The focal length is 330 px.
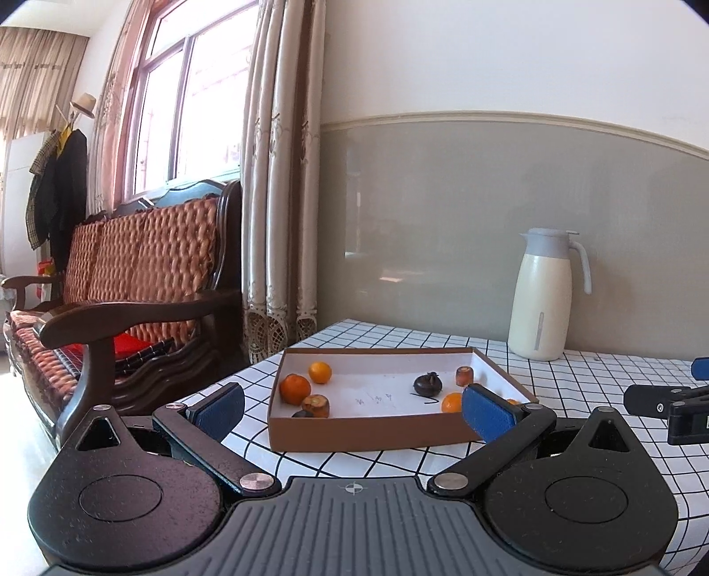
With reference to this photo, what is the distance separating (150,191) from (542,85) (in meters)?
1.675

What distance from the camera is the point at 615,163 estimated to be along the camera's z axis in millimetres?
566

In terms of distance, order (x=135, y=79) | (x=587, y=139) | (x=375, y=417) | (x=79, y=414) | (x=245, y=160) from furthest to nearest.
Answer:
(x=135, y=79) → (x=245, y=160) → (x=587, y=139) → (x=79, y=414) → (x=375, y=417)

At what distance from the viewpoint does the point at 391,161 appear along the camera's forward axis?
2.667ft

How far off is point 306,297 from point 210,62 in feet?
4.625

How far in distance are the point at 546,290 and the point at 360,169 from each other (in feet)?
1.866

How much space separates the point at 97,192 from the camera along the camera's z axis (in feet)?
4.791

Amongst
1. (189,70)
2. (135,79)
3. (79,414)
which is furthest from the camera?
(135,79)

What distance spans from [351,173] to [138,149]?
1.607 meters

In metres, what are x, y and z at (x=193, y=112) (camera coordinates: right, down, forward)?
(-0.803, -0.967, 1.310)

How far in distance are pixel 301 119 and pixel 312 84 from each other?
0.114 meters

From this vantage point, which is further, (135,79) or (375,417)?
(135,79)

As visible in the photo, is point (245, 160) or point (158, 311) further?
point (245, 160)

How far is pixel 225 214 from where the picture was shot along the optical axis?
2.923 feet

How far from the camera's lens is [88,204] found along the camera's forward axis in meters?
1.530

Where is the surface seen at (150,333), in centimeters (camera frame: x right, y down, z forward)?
(-70.2, 9.5, 98.5)

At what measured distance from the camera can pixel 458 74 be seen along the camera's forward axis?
2.277 feet

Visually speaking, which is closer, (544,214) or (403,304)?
(544,214)

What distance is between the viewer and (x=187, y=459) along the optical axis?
69 millimetres

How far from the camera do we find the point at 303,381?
17.51 inches

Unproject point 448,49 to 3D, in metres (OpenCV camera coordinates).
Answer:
(0.259, -0.708, 0.685)

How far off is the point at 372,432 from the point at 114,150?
2075mm

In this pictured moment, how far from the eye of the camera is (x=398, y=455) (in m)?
0.345
